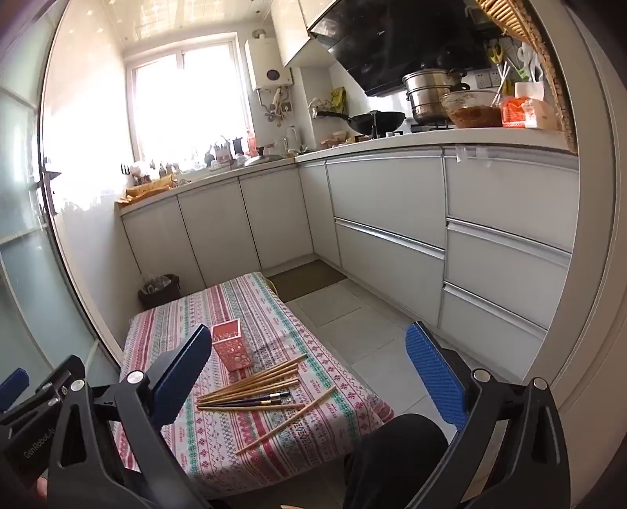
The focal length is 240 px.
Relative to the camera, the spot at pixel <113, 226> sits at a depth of 101.4 cm.
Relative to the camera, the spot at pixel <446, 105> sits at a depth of 49.1 cm.
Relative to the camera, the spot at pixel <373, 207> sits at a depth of 97.4 cm.
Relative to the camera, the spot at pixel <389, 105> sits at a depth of 126.1 cm.
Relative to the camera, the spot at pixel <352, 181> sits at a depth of 104.7 cm.
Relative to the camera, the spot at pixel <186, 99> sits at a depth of 160.1 cm.
